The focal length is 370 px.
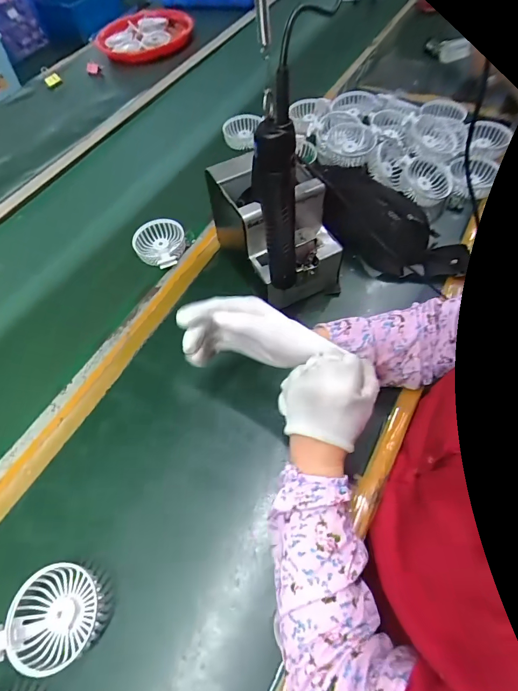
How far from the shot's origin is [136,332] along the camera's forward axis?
566mm

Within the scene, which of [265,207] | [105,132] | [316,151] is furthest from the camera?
[105,132]

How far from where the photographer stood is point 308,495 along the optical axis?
346 mm

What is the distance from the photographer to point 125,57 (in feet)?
3.379

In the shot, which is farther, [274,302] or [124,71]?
[124,71]

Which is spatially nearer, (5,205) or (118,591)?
(118,591)

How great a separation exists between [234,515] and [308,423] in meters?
0.163

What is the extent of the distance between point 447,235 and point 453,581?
0.532m

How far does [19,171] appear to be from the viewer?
825 mm

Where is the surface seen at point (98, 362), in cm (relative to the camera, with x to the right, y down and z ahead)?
(-23.4, 2.5, 54.5)

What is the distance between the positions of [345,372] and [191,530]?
0.857 feet

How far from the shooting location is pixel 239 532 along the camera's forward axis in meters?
0.424

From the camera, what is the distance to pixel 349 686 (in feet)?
0.896

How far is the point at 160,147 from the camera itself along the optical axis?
3.693ft

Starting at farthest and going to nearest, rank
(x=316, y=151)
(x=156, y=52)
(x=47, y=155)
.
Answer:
(x=156, y=52) > (x=47, y=155) > (x=316, y=151)

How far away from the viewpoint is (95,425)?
1.638 feet

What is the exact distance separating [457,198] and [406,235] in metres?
0.135

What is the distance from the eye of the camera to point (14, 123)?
3.413 ft

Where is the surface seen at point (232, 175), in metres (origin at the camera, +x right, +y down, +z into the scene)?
(-0.036, -0.232, 0.508)

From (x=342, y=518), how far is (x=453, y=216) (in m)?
0.541

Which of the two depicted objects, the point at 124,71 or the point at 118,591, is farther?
the point at 124,71

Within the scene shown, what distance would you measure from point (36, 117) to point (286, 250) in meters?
1.031

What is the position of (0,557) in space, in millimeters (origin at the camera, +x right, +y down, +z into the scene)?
(-295, 241, 425)
